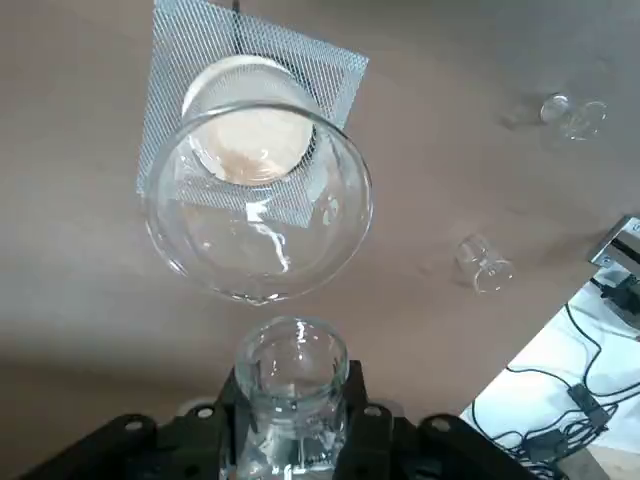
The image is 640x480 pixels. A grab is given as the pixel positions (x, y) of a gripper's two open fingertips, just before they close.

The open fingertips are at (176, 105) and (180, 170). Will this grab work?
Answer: No

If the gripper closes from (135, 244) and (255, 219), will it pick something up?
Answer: Yes

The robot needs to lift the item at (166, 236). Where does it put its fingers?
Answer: [[136, 199], [219, 194]]

